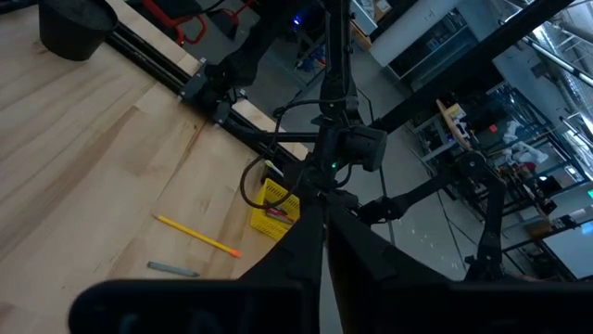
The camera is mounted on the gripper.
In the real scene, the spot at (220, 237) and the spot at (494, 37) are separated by 0.7m, point to point.
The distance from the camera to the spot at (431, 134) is 5.6m.
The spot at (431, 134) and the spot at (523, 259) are 2.5m apart.
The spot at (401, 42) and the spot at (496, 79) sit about 1.8m from each other.
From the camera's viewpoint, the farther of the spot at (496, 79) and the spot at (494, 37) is the spot at (496, 79).
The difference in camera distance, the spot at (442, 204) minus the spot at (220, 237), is 4.0m.
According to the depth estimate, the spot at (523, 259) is 4.8m from the camera.
